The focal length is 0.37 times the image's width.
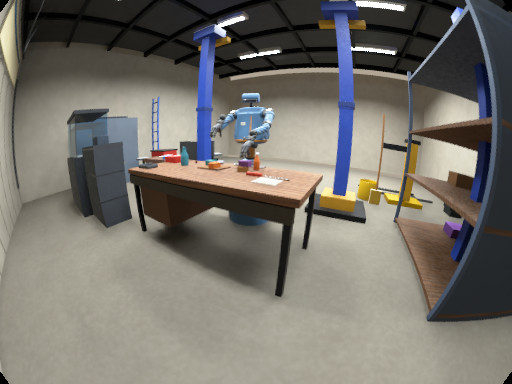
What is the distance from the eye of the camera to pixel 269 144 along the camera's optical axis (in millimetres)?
9811

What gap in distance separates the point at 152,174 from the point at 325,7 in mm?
3582

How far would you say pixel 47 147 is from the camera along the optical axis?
272.7cm

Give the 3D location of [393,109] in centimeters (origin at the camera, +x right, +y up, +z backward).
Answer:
(627.4, 376.4, -641.2)

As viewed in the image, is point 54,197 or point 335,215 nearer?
point 335,215

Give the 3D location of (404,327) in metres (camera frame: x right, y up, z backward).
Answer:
(1.022, -0.932, -0.762)

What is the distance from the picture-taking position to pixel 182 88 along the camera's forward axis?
22.103 feet

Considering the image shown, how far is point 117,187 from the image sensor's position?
6.749ft

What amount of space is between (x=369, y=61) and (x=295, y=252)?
746.5cm

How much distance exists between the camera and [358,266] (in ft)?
4.954

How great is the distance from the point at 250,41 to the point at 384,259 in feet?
22.248

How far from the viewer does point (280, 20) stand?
3529mm

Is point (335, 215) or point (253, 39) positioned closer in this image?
point (335, 215)

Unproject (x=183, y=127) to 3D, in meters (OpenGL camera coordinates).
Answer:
(-3.104, 2.761, -7.338)

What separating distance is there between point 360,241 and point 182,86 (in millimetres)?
8198

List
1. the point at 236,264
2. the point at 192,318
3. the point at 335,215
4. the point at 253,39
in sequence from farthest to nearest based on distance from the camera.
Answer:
the point at 253,39 → the point at 335,215 → the point at 236,264 → the point at 192,318

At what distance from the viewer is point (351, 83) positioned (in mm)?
2240

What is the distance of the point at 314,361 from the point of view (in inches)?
27.61

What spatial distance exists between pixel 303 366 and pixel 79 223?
3.217 meters

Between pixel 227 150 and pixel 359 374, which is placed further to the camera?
pixel 227 150

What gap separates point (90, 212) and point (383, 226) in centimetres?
455.7

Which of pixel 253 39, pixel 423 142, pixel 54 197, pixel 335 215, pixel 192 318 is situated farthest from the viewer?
pixel 423 142

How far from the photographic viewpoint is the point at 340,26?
1980mm
